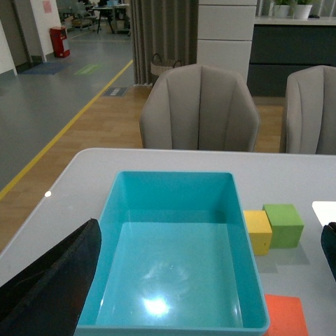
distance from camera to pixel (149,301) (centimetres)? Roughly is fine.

approximately 45 cm

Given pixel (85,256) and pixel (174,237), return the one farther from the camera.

pixel (174,237)

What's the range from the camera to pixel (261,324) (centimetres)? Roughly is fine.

approximately 32 cm

